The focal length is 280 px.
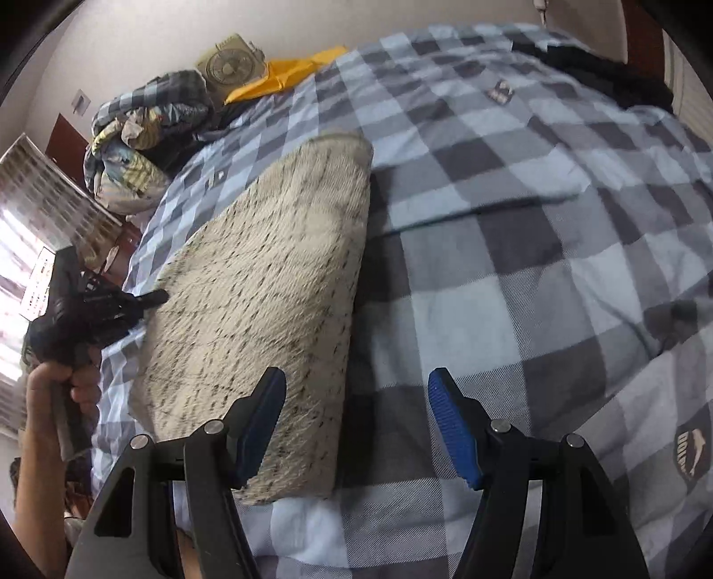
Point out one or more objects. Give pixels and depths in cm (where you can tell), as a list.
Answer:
- cream cloth (268, 290)
- yellow sheet (285, 76): 55.5 cm
- small fan (227, 67)

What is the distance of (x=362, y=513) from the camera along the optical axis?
0.433 feet

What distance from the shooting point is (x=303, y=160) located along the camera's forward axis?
0.719 feet

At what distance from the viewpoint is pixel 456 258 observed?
0.18 metres

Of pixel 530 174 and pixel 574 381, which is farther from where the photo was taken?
pixel 530 174

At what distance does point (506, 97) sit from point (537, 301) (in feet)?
1.08

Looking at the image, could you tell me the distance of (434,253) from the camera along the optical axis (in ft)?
0.63

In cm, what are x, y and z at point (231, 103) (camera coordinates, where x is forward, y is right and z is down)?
(64.5, -40.7, -64.8)

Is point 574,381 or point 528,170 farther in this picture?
point 528,170

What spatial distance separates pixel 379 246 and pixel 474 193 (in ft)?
0.30

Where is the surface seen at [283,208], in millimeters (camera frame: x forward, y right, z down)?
(202, -58, -75)

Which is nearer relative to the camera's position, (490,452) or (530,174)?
(490,452)

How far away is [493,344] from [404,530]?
0.407ft

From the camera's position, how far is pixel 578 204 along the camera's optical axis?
0.17m

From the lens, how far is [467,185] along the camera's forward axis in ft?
0.67

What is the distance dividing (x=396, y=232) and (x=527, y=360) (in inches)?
5.37

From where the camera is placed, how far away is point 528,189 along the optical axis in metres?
0.18

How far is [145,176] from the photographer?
1.02 meters
